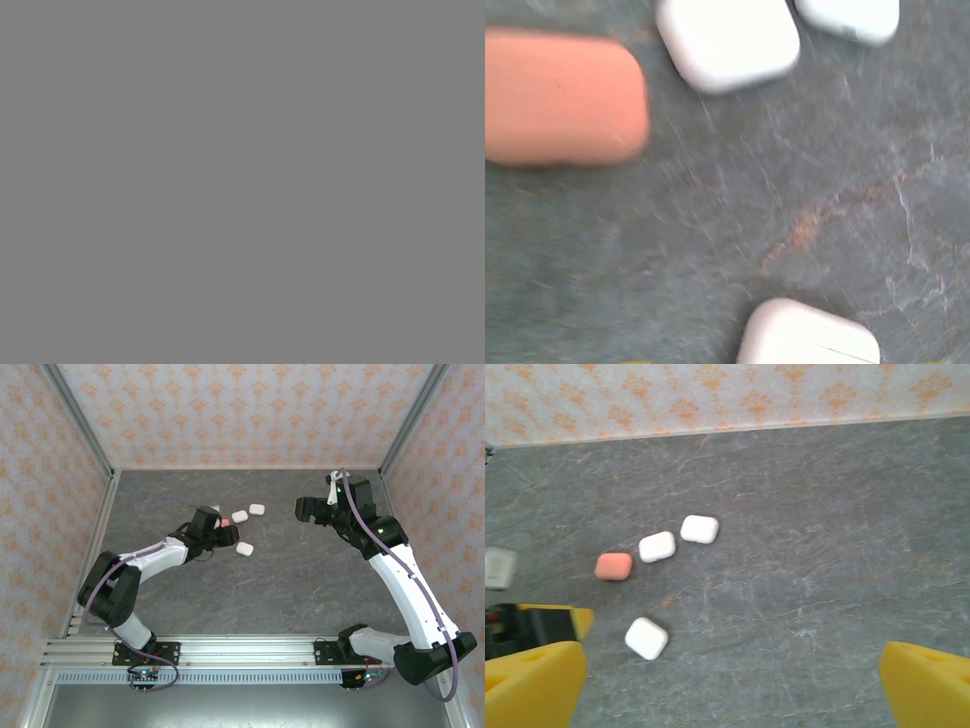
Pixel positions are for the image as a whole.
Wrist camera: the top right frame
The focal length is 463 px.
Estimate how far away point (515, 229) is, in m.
0.156
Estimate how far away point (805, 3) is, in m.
0.218
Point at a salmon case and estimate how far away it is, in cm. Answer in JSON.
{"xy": [551, 96], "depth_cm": 15.0}
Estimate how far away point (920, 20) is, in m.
0.272
